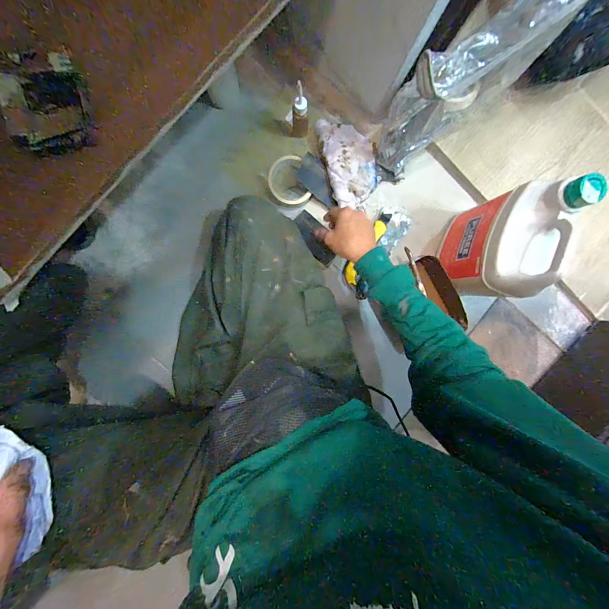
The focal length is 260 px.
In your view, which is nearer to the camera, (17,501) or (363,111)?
(17,501)

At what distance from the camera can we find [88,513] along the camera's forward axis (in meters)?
0.301

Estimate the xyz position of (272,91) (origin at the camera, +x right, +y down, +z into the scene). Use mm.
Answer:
(-65, -432, 527)

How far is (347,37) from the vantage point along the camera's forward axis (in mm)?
466

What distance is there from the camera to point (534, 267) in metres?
0.398

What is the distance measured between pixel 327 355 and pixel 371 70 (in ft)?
1.738

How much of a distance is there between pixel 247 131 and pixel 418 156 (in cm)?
36.8

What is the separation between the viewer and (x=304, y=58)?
498 mm

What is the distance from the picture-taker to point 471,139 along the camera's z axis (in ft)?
1.825

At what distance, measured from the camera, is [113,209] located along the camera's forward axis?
1.639ft

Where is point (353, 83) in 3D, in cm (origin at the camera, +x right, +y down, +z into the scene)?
(9.6, -42.9, 50.6)

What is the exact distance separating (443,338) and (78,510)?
19.09 inches

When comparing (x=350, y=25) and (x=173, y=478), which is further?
(x=350, y=25)

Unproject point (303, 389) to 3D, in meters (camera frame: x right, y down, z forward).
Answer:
(-0.001, 0.129, 0.395)

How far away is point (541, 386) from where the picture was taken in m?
0.608

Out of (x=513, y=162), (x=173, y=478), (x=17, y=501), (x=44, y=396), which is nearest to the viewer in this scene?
(x=17, y=501)

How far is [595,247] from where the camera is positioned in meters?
0.600

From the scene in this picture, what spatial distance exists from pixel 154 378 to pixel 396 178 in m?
0.670

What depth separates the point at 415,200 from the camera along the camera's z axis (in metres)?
0.572

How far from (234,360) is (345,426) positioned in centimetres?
20.8

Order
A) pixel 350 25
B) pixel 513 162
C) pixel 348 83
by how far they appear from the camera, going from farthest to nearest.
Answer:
pixel 513 162
pixel 348 83
pixel 350 25

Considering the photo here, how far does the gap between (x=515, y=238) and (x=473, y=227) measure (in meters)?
0.092

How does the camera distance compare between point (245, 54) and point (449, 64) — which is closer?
point (449, 64)
